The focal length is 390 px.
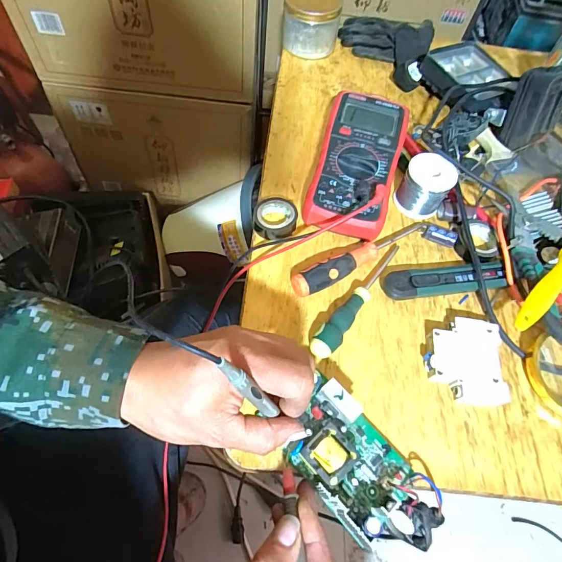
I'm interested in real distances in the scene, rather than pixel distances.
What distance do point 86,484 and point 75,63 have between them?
2.116 ft

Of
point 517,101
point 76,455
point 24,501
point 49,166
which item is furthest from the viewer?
point 49,166

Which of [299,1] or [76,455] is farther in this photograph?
[299,1]

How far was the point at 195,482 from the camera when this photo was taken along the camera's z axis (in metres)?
0.760

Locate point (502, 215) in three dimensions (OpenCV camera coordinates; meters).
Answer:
(0.243, -0.072, 0.427)

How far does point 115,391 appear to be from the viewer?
247 mm

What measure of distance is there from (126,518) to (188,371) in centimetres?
25.7

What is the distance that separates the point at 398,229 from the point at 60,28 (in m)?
0.601

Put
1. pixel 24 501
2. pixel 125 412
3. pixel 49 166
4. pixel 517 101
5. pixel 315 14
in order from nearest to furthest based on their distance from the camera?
1. pixel 125 412
2. pixel 24 501
3. pixel 517 101
4. pixel 315 14
5. pixel 49 166

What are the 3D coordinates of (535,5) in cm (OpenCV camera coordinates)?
(39.2, -42.5, 60.1)

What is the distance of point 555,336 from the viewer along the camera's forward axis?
366mm

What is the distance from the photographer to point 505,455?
1.101 ft

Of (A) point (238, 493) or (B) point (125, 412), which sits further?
(A) point (238, 493)

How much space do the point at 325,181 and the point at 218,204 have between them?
17.48 inches

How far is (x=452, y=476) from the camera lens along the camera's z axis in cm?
32.4

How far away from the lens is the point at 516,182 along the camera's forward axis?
468 millimetres

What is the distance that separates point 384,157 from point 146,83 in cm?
48.5

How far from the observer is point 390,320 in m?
0.389

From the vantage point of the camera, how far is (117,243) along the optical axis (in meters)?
0.764

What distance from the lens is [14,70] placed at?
3.467 ft

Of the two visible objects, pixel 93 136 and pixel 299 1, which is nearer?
pixel 299 1

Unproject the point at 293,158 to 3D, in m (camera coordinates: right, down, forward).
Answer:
(0.015, -0.154, 0.488)

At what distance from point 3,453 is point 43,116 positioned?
1.167 meters
